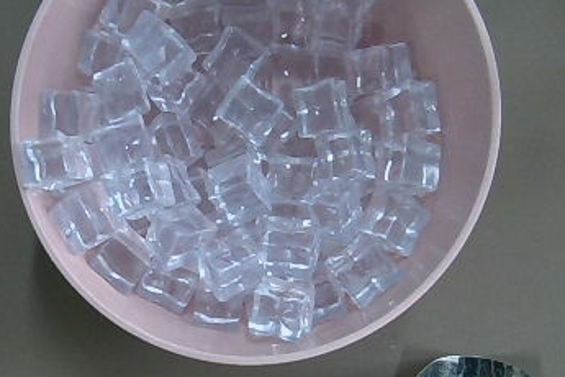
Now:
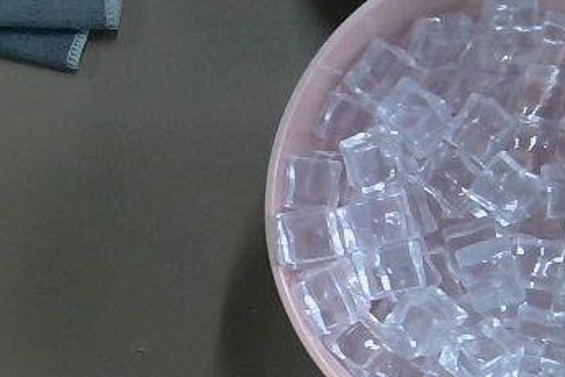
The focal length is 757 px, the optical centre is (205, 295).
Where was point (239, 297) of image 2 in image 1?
hidden
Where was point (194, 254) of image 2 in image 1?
[4, 197]
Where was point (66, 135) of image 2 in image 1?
out of view
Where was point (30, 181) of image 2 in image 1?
out of view
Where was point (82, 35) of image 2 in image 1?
out of view
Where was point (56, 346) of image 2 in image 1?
out of view
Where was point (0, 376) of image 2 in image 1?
out of view
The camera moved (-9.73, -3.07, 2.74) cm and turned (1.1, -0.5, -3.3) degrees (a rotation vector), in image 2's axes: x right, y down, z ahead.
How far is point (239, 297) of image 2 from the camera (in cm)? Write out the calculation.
Same point in image 1: hidden, so can't triangulate
Depth by eye ≈ 38.8 cm
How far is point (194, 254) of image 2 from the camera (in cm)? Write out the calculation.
Same point in image 1: (4, 197)
Lens distortion: small
Without the rotation = (4, 197) rotated by (-1.1, 0.5, 3.3) degrees = (17, 201)
Parallax in x = 17 - 194 = -177 px
Pixels from centre = 17 - 205 = -188 px
Depth = (focal length × move right - pixels from centre × move ahead) / parallax = (757 × (-9.73) - (-188) × 2.74) / (-177) = (-7365.61 - (-515.12)) / (-177) = -6850.49 / (-177) = 38.7 cm
